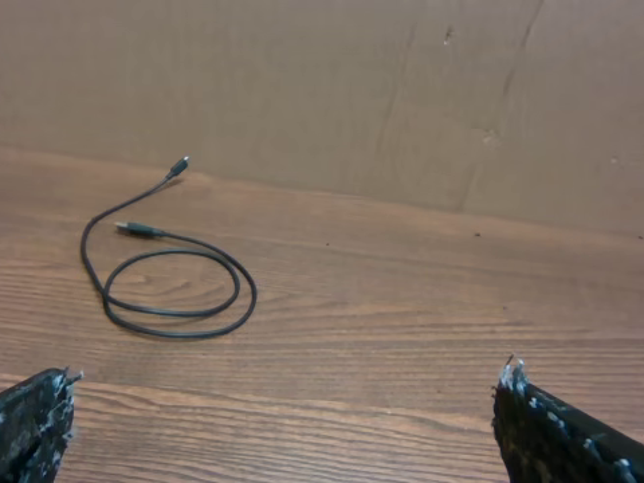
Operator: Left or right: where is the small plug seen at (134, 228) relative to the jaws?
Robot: left
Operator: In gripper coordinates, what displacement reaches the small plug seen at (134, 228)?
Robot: 0.158 meters to the left / 0.111 meters down / 0.334 meters forward
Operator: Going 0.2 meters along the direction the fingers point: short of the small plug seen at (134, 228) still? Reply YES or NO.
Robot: YES
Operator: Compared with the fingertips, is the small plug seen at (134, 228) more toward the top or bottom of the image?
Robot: top
